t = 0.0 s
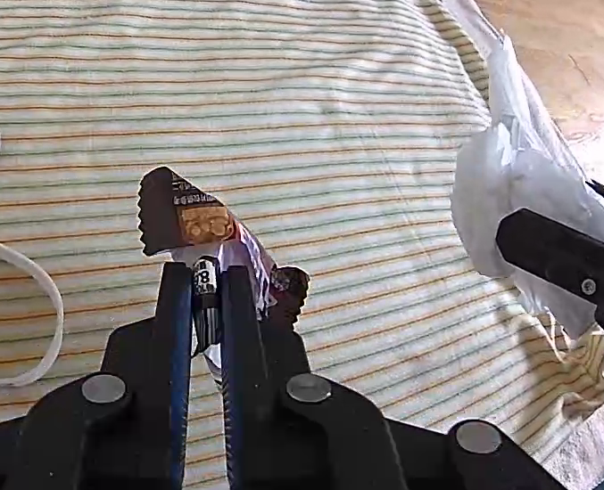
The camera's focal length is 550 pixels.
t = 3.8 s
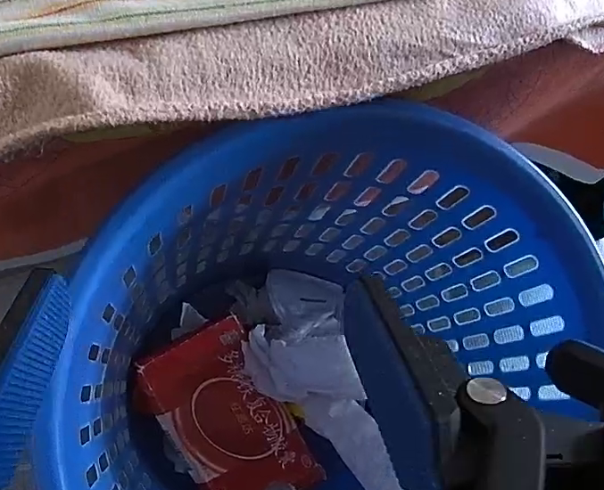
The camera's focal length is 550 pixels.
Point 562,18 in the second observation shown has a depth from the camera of nineteen centimetres.
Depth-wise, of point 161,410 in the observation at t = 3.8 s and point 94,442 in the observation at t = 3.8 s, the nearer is point 94,442 in the observation at t = 3.8 s.
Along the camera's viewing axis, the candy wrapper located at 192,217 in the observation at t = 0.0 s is thirteen centimetres out.
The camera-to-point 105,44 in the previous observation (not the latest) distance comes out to twenty-nine centimetres.
